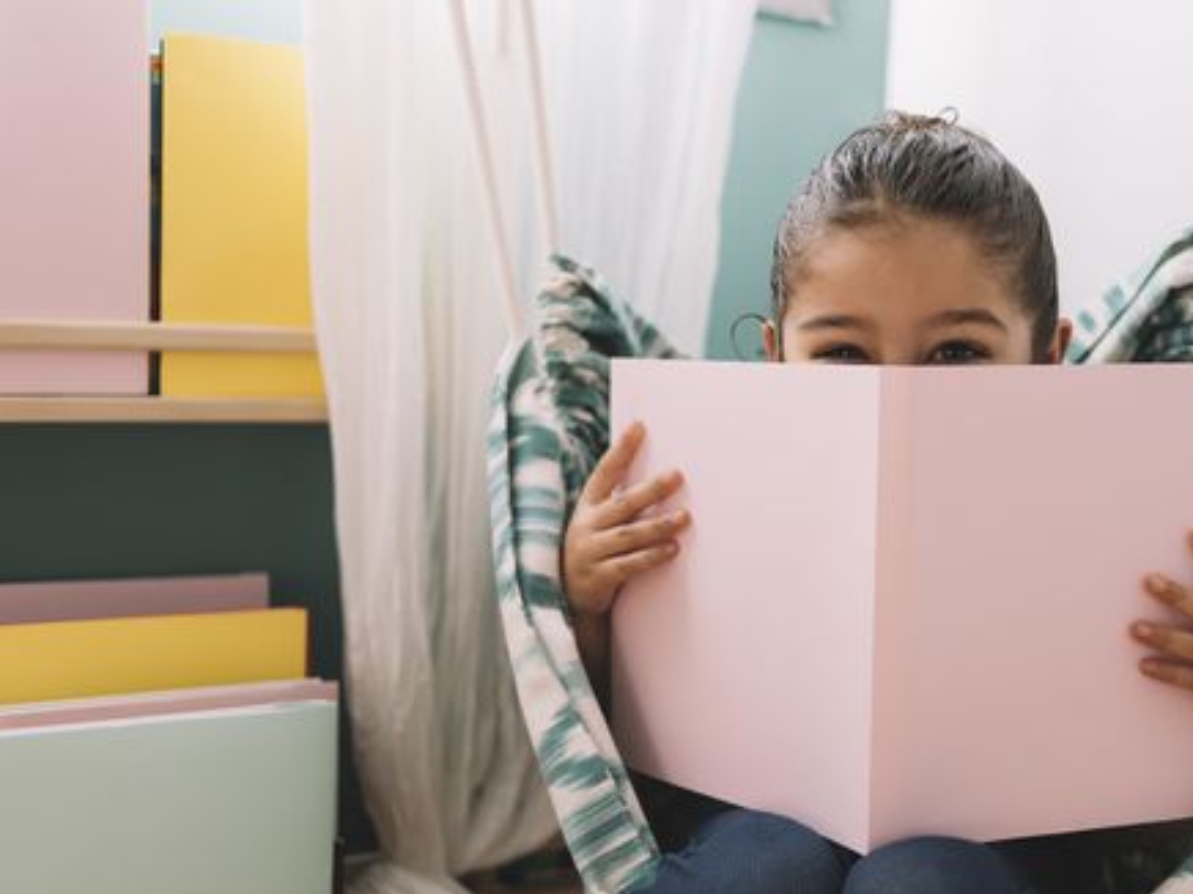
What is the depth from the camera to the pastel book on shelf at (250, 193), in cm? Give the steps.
Opposite edges: (241, 40), (238, 398)
Actual size across the view: about 23.2 cm
Size in the image = sqrt((241 - 238)^2 + (398 - 40)^2) = 358 px
Focal length: about 1370 px
Distance from the camera = focal length * actual size / size in the image = 1370 * 23.2 / 358 = 88.8 cm
